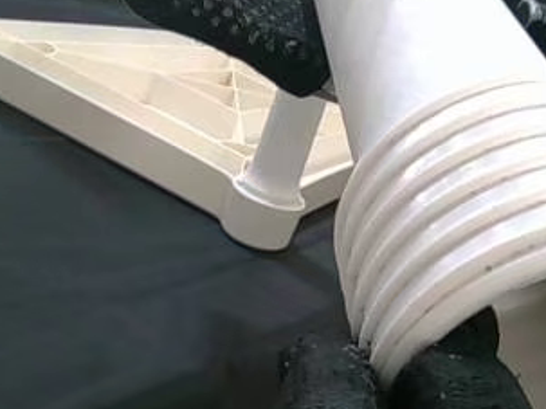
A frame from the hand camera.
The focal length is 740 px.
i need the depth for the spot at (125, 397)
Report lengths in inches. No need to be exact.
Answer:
13 in.
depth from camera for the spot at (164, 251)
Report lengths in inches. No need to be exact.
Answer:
19 in.
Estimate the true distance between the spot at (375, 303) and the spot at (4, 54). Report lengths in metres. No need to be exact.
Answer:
0.59 m.
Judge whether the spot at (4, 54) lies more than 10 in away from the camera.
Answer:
Yes.
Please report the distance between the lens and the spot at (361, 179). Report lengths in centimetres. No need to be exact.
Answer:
10 cm.
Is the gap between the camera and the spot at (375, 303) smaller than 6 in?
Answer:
Yes.
